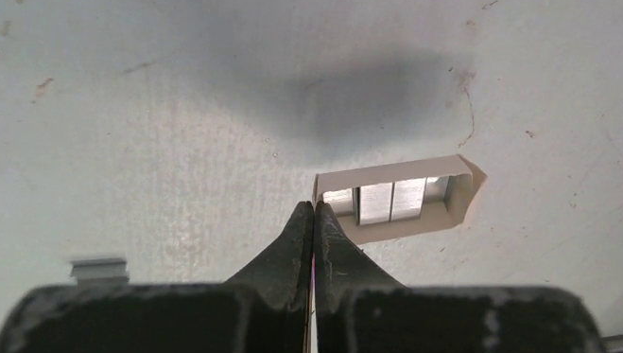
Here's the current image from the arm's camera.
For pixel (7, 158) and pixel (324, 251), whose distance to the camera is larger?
pixel (7, 158)
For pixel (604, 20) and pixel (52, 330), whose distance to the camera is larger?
pixel (604, 20)
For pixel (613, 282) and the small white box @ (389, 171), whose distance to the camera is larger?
pixel (613, 282)
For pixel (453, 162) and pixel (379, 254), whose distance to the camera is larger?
pixel (379, 254)
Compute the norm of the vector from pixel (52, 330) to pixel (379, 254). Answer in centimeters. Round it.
21 cm
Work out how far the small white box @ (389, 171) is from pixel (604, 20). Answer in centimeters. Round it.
11 cm
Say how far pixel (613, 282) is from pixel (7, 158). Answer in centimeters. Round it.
42 cm
